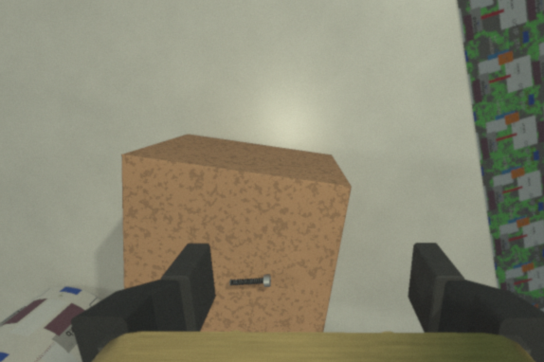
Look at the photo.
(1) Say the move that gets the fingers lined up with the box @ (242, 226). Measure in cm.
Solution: left: 3 cm / up: 1 cm
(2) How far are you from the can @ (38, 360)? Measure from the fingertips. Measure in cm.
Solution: 18 cm
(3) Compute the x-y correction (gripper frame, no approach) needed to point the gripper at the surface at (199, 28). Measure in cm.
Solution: left: 7 cm / up: 10 cm
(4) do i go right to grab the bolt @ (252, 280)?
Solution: nope
